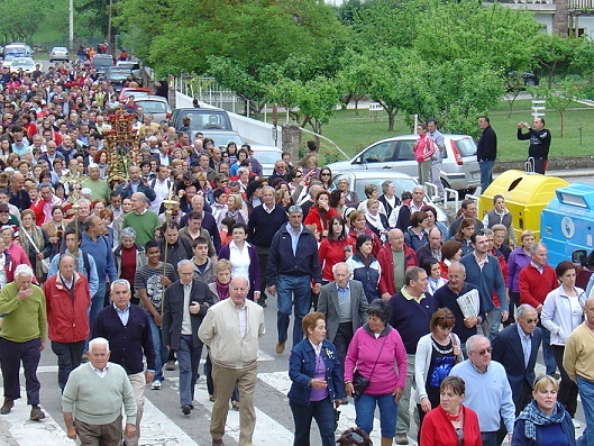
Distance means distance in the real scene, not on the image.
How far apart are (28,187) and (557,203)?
25.2 ft

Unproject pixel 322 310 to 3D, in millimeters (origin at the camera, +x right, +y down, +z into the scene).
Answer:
(257, 872, 12635)

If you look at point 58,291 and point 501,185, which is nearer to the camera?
point 58,291

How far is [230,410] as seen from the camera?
13126 millimetres

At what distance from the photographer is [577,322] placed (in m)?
12.1

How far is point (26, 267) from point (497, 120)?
118 ft

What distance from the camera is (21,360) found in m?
13.1

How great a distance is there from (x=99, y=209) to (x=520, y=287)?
578cm

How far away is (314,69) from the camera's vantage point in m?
41.2

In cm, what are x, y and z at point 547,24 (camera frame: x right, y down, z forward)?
(1385, -1099, 6956)

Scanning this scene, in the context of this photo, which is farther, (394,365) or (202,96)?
(202,96)

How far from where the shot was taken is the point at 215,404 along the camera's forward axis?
11.6m

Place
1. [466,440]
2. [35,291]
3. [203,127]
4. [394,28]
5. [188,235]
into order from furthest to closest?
[394,28]
[203,127]
[188,235]
[35,291]
[466,440]

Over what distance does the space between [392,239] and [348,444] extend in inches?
277

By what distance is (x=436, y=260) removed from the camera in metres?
13.2

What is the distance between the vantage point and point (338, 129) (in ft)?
146

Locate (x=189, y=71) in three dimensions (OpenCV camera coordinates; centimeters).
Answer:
(-366, -515, 4295)

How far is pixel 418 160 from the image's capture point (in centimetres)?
2494

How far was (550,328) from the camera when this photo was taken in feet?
39.6

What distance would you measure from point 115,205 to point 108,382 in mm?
7911

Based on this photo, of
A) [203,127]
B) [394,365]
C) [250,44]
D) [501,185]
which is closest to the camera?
[394,365]

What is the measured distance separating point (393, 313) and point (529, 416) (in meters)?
3.15

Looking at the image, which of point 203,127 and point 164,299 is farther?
point 203,127
